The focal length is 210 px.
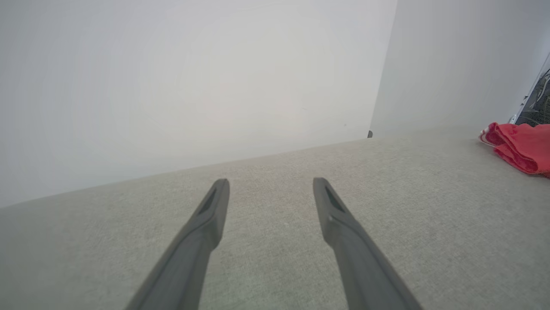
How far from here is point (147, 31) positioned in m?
0.40

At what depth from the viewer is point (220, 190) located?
0.09m

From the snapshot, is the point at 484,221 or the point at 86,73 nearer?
the point at 484,221

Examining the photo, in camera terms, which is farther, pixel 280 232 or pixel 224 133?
pixel 224 133

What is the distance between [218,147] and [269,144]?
0.15 metres

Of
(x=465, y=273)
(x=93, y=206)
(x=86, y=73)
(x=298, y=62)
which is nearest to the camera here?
(x=465, y=273)

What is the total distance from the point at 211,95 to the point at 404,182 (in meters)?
0.43

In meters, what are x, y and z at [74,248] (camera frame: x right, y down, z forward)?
(-0.204, 0.102, 0.201)

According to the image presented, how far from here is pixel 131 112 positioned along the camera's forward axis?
0.46m

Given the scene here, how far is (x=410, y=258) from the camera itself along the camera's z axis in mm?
180

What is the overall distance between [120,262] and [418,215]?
29.6 centimetres

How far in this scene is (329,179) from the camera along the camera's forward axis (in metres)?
0.29

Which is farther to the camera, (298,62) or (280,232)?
(298,62)

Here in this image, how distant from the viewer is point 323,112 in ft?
2.10

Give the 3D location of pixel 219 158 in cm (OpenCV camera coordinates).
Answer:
(-15.6, 3.0, 58.0)

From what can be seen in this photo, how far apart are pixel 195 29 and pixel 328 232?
48.5 centimetres

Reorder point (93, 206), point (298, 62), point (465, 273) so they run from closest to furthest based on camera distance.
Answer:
point (465, 273) → point (93, 206) → point (298, 62)

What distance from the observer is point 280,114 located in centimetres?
59.2

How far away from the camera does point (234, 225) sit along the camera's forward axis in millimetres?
215

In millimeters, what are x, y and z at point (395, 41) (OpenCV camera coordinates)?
(366, -326, 638)

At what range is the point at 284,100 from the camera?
0.58 meters

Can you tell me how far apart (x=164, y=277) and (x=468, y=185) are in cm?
35.3

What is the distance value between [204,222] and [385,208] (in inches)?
8.67
